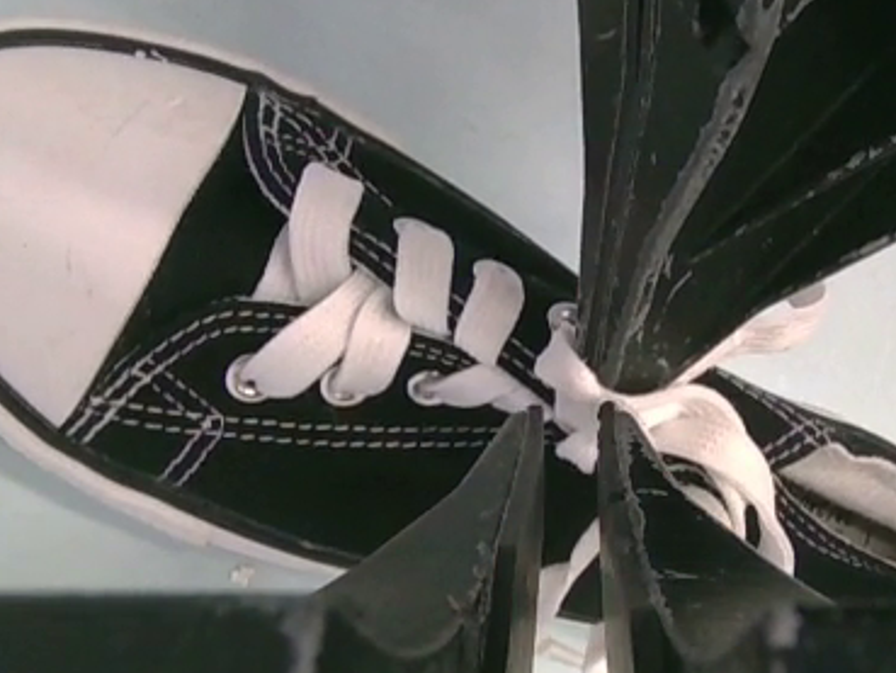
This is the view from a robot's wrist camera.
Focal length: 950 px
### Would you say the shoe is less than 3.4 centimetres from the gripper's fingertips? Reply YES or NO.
NO

